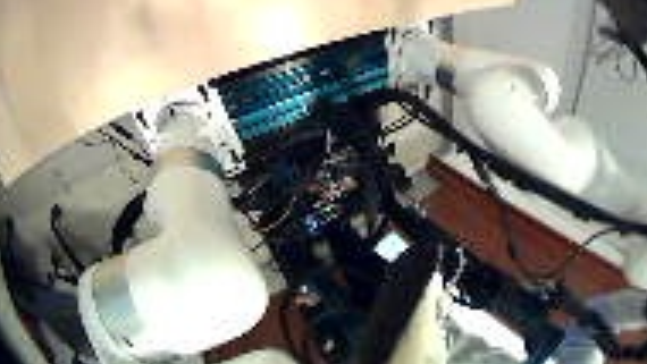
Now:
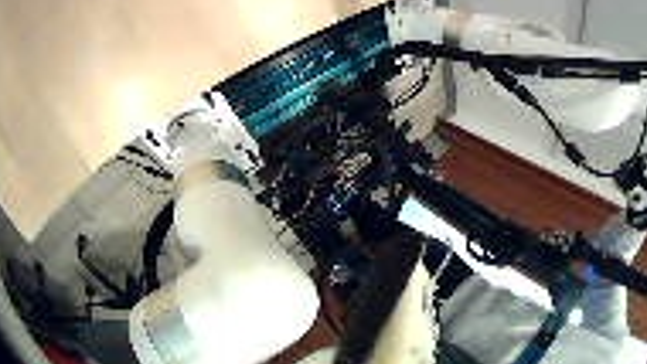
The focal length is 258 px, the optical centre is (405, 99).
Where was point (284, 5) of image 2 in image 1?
[289, 15]
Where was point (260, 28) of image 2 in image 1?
[261, 34]
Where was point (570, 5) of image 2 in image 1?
[572, 54]
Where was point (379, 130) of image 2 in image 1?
[368, 154]
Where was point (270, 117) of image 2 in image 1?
[260, 122]
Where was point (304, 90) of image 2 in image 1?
[297, 102]
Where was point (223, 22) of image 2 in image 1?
[229, 21]
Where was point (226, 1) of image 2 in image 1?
[235, 2]
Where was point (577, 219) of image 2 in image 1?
[562, 270]
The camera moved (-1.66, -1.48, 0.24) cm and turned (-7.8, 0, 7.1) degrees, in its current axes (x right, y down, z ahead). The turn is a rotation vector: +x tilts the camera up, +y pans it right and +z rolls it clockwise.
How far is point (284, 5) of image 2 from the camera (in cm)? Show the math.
In image 1: (289, 15)
Lens distortion: too large to triangulate
Estimated depth ~ 31.8 cm
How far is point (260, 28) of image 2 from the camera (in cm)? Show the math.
In image 1: (261, 34)
Lens distortion: too large to triangulate
Estimated depth ~ 30.7 cm
